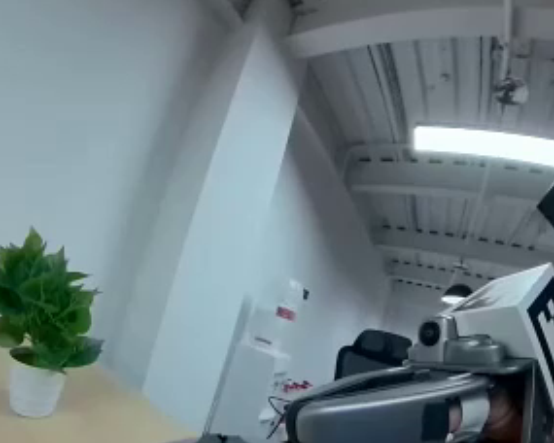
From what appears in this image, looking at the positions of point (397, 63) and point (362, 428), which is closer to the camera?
point (362, 428)

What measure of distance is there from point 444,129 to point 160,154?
1.600 m

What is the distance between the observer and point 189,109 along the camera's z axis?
143.8cm

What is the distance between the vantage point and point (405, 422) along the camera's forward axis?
10.8 centimetres

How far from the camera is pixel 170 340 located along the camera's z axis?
3.472 ft

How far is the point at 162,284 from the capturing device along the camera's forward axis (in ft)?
3.597

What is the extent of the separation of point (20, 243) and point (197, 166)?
77.8cm

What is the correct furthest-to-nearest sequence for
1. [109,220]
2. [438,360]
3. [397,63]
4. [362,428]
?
[397,63] → [109,220] → [438,360] → [362,428]

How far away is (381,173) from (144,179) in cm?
261.3

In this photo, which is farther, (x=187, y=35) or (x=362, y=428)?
(x=187, y=35)

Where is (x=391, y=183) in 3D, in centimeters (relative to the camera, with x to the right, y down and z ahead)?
(118.0, -41.4, 311.9)

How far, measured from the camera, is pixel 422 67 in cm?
206.8

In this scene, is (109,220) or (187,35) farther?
(187,35)

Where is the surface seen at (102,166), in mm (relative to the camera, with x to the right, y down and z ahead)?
(-666, -249, 1045)

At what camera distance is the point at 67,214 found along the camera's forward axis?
0.917m

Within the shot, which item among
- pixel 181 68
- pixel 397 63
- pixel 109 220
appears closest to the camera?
pixel 109 220

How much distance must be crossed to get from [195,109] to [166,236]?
2.233 ft

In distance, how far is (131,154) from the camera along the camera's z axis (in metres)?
1.162

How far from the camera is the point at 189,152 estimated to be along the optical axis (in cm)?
134.0

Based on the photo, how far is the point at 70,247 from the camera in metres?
0.924

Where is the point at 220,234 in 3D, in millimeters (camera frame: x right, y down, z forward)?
(-249, 52, 1307)

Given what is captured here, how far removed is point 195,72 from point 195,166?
55.3 centimetres

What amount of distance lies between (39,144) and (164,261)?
2.132 ft
